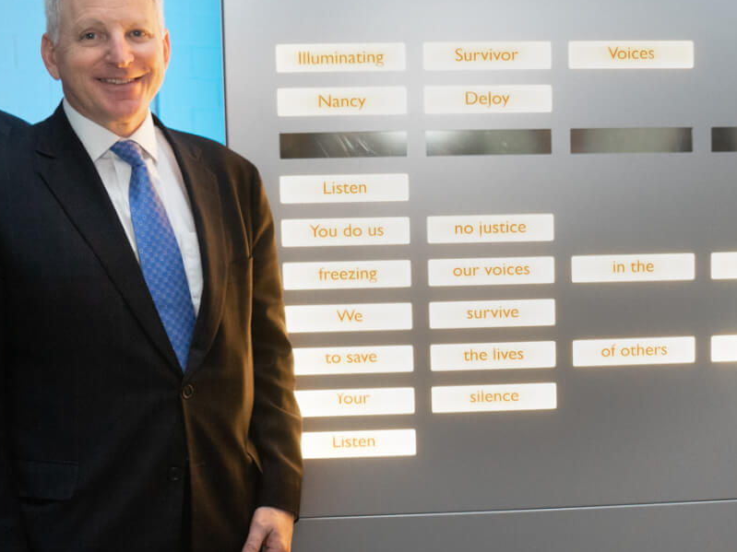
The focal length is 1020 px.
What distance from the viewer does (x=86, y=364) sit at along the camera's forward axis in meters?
1.53

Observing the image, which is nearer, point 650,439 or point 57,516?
point 57,516

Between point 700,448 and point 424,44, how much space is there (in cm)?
90

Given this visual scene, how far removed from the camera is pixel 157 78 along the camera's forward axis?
164 cm

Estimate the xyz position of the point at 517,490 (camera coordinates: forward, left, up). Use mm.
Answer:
(1899, -282, -404)

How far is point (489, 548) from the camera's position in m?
1.92

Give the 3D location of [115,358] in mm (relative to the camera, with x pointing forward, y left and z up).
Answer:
(1530, 350, -119)

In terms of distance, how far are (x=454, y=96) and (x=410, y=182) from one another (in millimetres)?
173

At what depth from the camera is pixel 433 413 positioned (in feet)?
6.17

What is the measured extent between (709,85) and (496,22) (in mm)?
403

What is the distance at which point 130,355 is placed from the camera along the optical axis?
153 cm

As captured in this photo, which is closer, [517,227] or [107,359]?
[107,359]

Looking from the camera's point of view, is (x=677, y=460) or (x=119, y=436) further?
(x=677, y=460)

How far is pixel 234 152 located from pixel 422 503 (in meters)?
0.72

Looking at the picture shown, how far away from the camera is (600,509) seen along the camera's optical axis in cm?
189

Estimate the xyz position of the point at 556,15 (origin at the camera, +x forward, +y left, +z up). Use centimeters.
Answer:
(181, -34, 46)

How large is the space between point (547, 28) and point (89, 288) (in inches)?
35.0

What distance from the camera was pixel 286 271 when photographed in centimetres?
187

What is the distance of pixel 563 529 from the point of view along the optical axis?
1.90 metres

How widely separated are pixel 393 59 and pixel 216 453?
0.74m

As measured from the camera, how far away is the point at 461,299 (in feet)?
6.07
